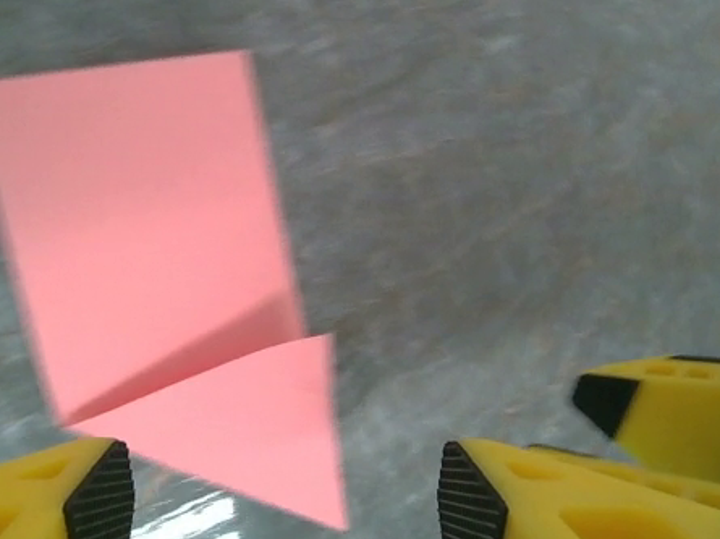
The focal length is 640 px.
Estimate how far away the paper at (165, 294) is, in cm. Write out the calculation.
Physical span ~ 14.6 cm
Edges: (101, 69), (220, 484)
Span in pixels = sqrt((220 - 101)**2 + (484 - 69)**2) = 432 px
Depth = focal length * physical span / span in pixels = 640 * 14.6 / 432 = 21.6 cm
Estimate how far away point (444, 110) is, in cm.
30.4
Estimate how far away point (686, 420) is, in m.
0.222
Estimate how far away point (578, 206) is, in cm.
37.5
